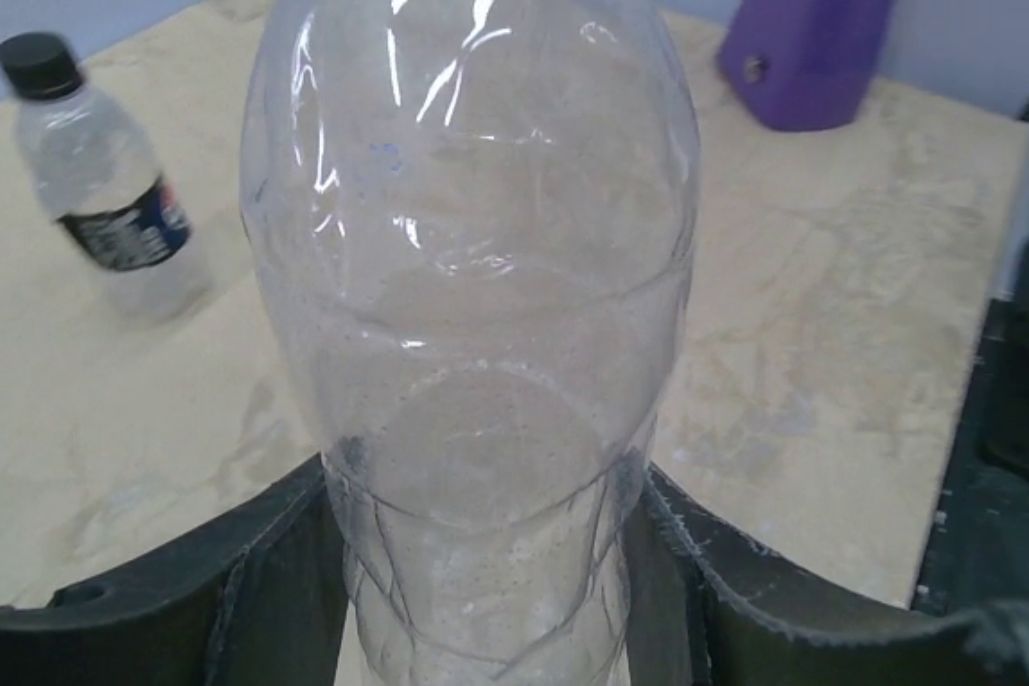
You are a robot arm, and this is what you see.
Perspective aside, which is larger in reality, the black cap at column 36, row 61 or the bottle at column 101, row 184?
the bottle
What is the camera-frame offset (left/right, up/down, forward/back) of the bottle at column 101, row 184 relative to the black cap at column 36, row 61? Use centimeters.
right by 0.5 cm, down by 4.3 cm, forward by 3.9 cm
